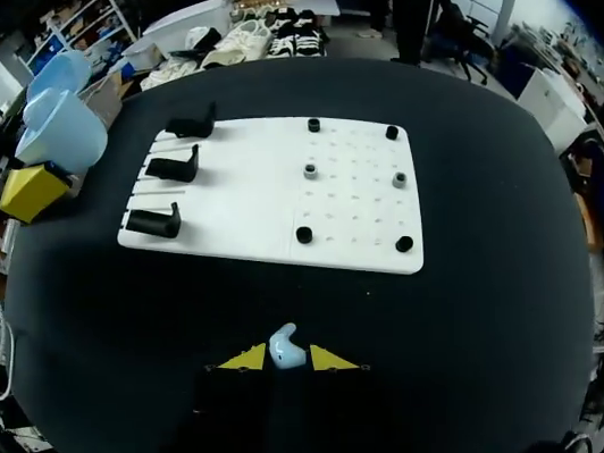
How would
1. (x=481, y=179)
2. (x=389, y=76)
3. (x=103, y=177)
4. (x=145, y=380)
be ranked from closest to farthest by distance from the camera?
(x=145, y=380), (x=481, y=179), (x=103, y=177), (x=389, y=76)

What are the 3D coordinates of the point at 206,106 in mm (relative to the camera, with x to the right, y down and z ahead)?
(-127, -170, 282)

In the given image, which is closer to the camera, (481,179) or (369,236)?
(369,236)

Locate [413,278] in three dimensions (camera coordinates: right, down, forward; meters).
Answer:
(0.093, 0.041, 0.180)

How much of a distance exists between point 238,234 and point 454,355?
215 mm

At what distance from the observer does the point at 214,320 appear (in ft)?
0.575

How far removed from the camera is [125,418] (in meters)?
0.134

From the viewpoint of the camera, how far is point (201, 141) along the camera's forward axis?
0.793 feet

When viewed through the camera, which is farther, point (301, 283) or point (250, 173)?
point (250, 173)

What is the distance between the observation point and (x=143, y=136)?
27.5 centimetres

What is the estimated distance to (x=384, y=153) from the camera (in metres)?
0.219

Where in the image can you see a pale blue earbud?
(284,346)

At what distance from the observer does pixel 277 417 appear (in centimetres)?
14.3

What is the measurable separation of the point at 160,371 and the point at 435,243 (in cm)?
27.3

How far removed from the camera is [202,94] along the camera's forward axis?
0.970 ft

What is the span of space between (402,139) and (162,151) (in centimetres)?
27.0

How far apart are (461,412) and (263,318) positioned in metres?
0.204

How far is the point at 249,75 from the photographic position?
30.5 cm

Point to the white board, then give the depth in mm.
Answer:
(262, 214), 201 mm
